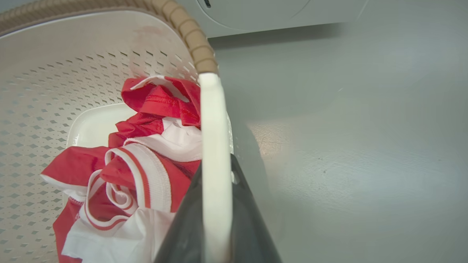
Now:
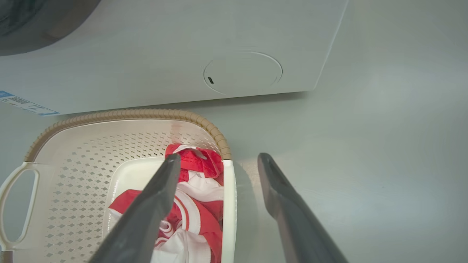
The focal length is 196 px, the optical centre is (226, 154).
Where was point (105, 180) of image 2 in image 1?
[58, 136]
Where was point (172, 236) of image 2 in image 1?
[133, 215]
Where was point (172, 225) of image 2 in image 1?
[133, 198]
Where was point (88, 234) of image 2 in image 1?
[42, 206]
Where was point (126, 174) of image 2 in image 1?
[86, 129]
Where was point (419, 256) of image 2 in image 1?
out of view
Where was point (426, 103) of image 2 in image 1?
out of view
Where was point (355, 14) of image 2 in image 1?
out of view
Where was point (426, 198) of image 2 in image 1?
out of view
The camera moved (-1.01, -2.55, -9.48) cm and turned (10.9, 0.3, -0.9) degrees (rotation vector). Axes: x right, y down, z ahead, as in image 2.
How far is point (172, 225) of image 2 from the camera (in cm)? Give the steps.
In image 1: (133, 198)
Lens distortion: small
With the camera's turn undone = (133, 198) rotated by (-10.9, -0.3, 0.9) degrees = (125, 238)
Parallax in x = 125 - 172 = -47 px
Pixels from centre = 125 - 226 = -101 px
Depth = (focal length * move right - pixels from centre * move ahead) / parallax = (196 * (-1.01) - (-101) * (-9.48)) / (-47) = (-197.96 - 957.48) / (-47) = -1155.44 / (-47) = 24.6 cm
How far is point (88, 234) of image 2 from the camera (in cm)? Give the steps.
In image 1: (42, 206)
Lens distortion: too large to triangulate
Depth: about 31.7 cm
